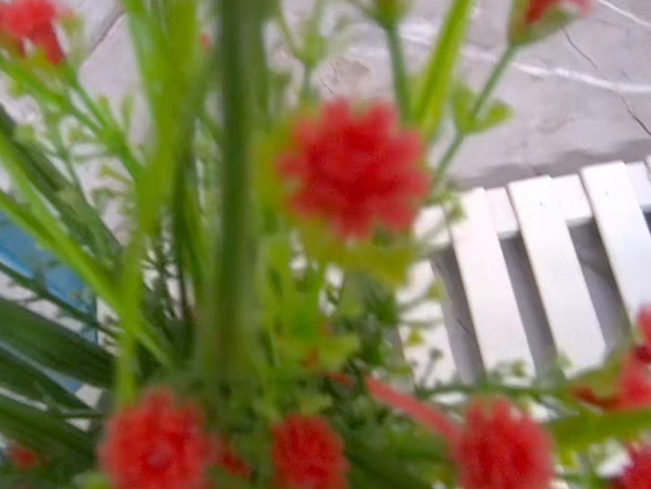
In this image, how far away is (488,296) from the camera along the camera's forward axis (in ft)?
0.71

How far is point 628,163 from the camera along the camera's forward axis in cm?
26.0

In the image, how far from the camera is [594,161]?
26.0cm

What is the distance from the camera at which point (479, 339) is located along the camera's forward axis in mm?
210

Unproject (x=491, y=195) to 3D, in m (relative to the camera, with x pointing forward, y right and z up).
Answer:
(0.234, 0.073, 0.019)

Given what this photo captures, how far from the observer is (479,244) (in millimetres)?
225

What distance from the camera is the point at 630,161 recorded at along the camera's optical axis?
0.26 m

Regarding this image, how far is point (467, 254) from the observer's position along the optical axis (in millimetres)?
223

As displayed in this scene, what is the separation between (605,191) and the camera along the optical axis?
23.2 cm

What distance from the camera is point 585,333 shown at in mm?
211
